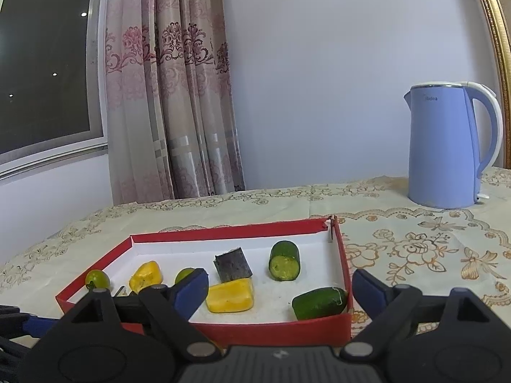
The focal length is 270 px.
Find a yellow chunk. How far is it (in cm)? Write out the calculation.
Location: (231, 296)
Endpoints: (227, 281), (232, 312)
Apparent size = √((232 − 227)² + (312 − 281)²) = 31 px
True size ≈ 3.0 cm
Distance = focal length × true size ÷ apparent size = 270 × 3.0 ÷ 31 = 26.1 cm
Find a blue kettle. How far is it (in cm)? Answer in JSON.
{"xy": [445, 164], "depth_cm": 41.2}
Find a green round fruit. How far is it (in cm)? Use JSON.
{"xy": [97, 278], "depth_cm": 26.6}
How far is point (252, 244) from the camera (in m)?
0.364
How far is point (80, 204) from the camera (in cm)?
86.3
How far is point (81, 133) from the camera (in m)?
0.860
